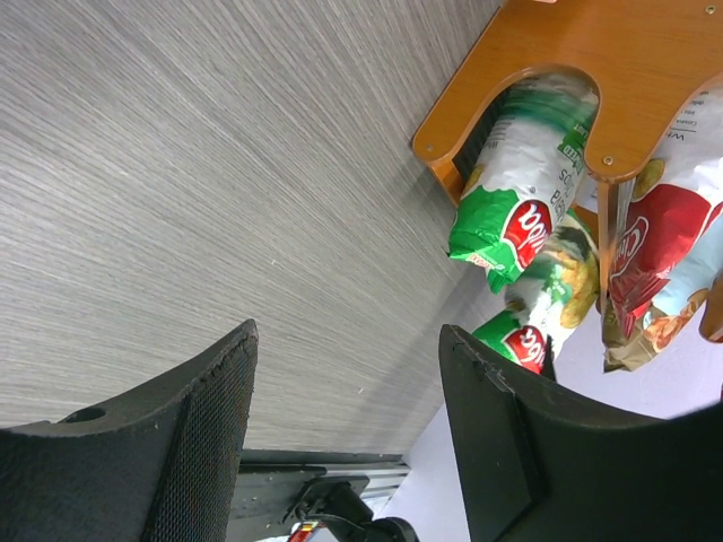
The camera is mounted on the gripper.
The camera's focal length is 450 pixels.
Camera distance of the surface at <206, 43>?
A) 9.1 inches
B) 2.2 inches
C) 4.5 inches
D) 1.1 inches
A
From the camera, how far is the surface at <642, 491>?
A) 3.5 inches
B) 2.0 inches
B
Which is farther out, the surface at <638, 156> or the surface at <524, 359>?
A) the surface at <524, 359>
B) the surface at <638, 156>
A
